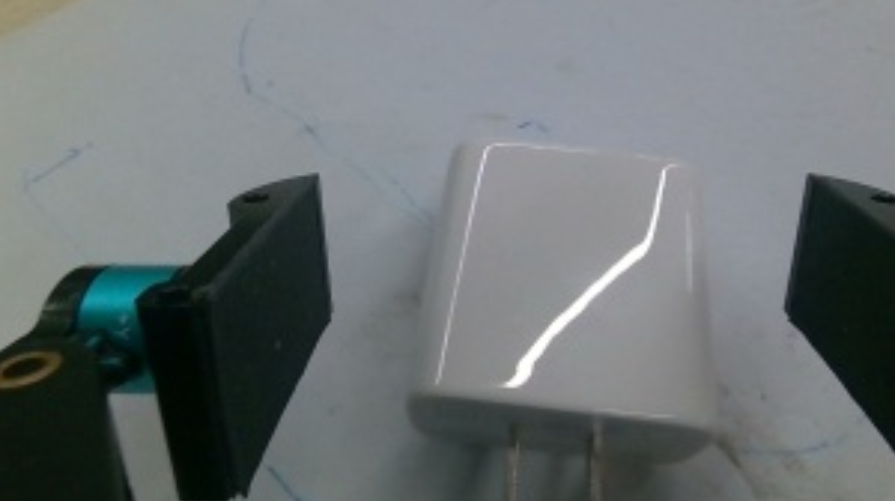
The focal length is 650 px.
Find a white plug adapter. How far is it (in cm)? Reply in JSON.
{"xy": [565, 365], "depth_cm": 9.8}
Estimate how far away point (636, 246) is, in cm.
10.9
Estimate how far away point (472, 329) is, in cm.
10.1
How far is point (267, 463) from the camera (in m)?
0.105
